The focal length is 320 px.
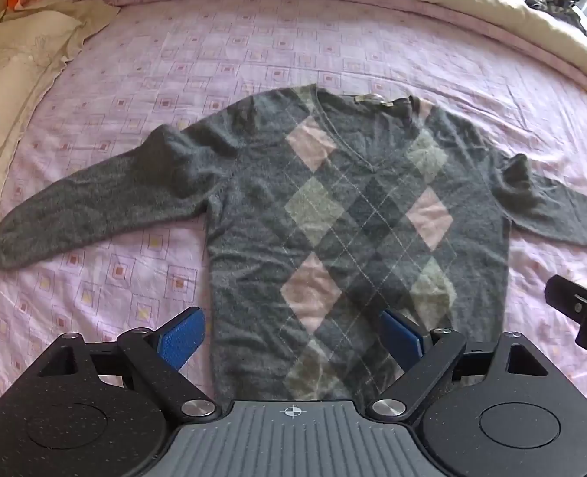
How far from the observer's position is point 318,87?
0.448m

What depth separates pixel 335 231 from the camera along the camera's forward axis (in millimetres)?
367

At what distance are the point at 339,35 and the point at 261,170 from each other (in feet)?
1.093

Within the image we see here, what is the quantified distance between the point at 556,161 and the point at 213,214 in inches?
23.59

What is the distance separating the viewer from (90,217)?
356 mm

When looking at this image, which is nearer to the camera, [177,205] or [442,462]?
[442,462]

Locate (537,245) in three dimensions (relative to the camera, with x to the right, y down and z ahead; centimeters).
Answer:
(36.5, 1.0, 38.2)

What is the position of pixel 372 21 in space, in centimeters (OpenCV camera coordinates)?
(15.9, -44.0, 53.3)

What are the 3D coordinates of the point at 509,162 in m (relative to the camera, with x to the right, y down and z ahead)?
(0.338, -0.119, 0.414)

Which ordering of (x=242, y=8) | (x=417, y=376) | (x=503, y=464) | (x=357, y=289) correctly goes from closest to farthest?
(x=503, y=464) → (x=417, y=376) → (x=357, y=289) → (x=242, y=8)

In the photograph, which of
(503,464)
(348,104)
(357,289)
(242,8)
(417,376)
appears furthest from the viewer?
(242,8)

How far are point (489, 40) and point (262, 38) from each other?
0.542 m

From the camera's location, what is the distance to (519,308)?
0.351 m

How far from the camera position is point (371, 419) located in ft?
0.197

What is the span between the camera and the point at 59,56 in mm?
458

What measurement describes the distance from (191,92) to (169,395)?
0.468 meters

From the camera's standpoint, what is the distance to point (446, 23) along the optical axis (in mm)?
561

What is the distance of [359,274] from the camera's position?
351 millimetres

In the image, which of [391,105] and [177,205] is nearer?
[177,205]

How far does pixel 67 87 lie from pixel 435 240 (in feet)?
2.175

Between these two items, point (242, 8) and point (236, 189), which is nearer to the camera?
point (236, 189)

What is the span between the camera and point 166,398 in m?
0.064

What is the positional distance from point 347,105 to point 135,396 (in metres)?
0.450
